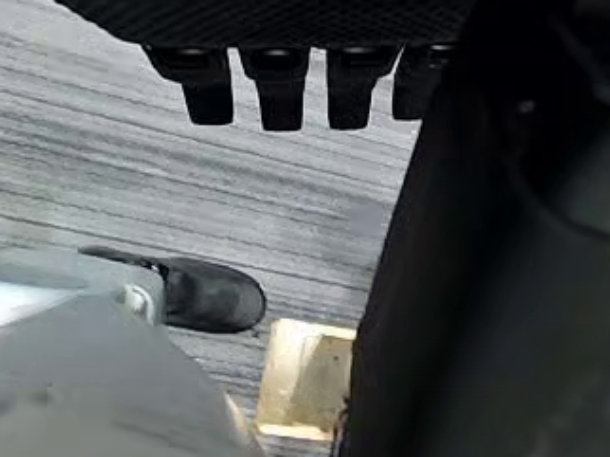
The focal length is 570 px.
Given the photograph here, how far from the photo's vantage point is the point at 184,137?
605 mm

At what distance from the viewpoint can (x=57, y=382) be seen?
132 millimetres

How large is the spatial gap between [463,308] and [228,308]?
0.538 meters

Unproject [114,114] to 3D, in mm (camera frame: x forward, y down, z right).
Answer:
(595, -118, -196)

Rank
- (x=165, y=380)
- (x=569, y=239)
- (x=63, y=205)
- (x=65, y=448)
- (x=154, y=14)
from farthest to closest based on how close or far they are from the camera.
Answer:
(x=63, y=205) → (x=165, y=380) → (x=65, y=448) → (x=154, y=14) → (x=569, y=239)

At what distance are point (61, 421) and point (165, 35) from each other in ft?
0.238

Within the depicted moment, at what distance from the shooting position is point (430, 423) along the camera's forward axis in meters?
0.055

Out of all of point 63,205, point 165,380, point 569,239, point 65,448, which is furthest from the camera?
point 63,205

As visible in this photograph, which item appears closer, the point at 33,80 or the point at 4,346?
the point at 4,346

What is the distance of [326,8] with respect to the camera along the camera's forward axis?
2.82 inches

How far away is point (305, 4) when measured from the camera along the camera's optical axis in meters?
0.070

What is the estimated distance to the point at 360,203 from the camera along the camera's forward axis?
2.073 feet

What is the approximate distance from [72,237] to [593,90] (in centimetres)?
59.5

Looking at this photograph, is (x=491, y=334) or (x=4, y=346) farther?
(x=4, y=346)

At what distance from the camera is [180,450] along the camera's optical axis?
0.109 meters

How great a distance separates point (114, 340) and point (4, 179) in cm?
45.4

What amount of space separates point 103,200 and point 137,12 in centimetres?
54.3

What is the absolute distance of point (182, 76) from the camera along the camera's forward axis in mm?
132

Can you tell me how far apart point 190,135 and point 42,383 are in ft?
1.638

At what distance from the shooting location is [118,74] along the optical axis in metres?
0.598

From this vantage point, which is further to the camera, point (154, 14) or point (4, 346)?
point (4, 346)

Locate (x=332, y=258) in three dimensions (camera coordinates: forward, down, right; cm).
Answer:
(62.1, 3.4, 3.2)

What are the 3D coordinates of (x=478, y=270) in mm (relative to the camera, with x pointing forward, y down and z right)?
(48, 4, 15)
